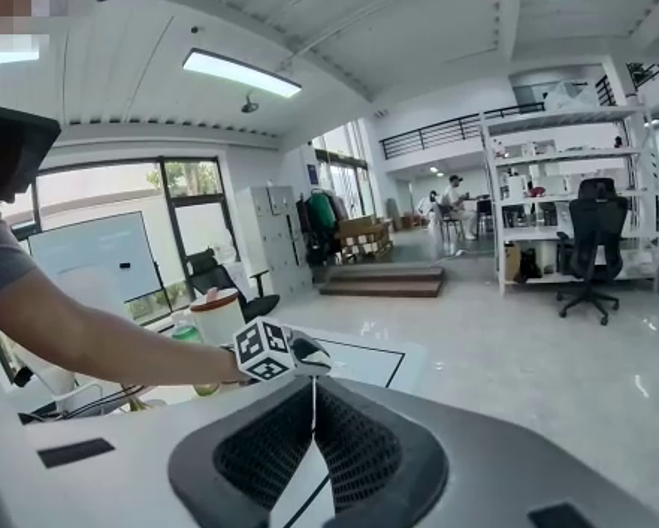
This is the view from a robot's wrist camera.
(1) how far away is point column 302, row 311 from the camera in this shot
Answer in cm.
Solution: Roughly 309.6 cm from the viewpoint.
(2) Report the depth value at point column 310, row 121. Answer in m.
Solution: 3.485 m from the camera.
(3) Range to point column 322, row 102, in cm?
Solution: 298.0 cm, roughly.
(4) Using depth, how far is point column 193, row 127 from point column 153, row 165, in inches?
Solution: I'd say 30.6 in.
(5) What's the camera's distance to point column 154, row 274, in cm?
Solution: Maybe 205.8 cm.
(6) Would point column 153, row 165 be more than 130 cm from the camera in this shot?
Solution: Yes.
